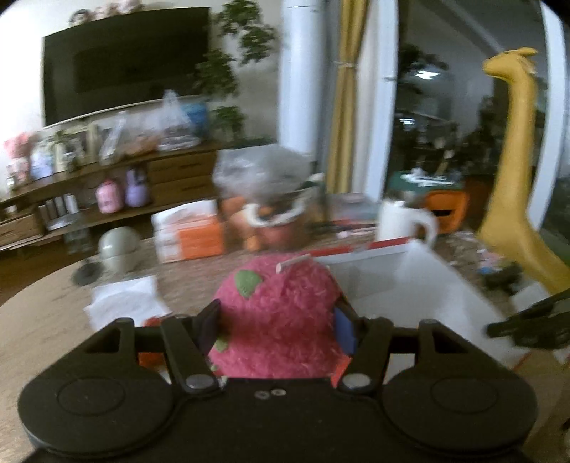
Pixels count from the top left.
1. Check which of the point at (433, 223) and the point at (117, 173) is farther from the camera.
The point at (117, 173).
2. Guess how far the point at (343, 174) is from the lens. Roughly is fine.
Around 1.7 metres.
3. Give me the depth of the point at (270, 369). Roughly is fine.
Around 0.1 metres.
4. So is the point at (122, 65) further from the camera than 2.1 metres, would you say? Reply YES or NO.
NO.
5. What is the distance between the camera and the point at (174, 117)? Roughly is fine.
Around 1.4 metres.
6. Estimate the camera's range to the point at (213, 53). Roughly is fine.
Around 1.3 metres.
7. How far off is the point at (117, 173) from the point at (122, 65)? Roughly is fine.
Around 0.7 metres.
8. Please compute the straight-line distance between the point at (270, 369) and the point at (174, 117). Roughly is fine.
Around 1.7 metres.
